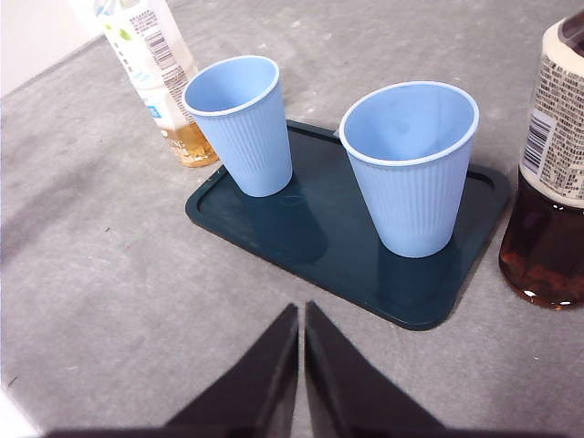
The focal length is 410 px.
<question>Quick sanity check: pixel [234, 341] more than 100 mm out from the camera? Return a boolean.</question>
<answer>true</answer>
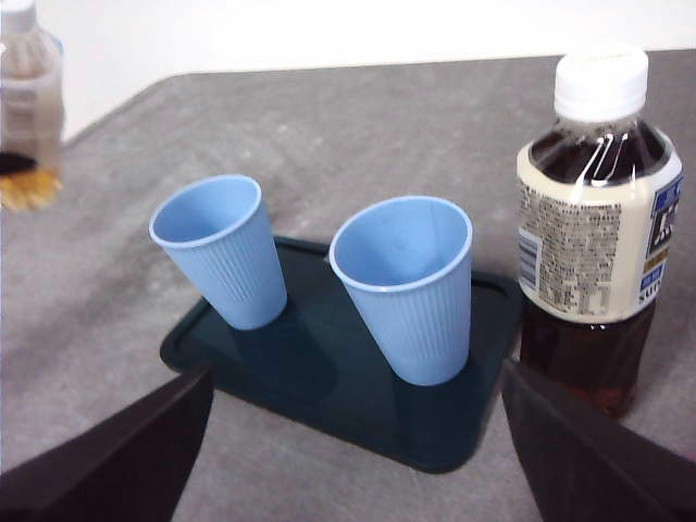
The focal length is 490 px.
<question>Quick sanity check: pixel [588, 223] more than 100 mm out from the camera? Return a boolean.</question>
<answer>true</answer>
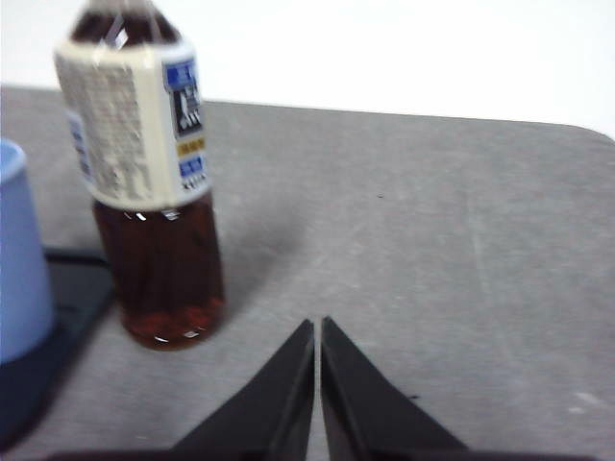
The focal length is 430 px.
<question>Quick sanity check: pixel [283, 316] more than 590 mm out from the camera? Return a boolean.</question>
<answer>false</answer>
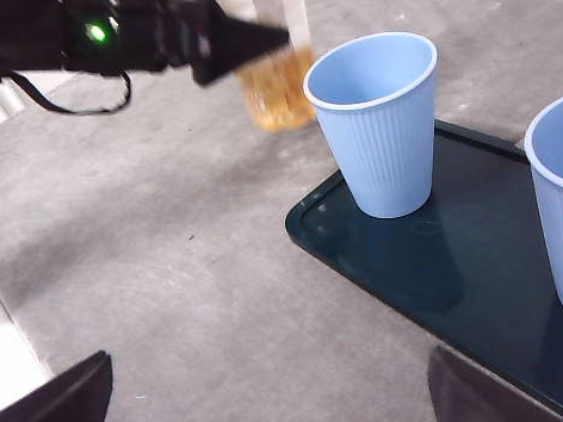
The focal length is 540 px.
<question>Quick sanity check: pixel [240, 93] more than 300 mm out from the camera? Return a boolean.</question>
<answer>true</answer>
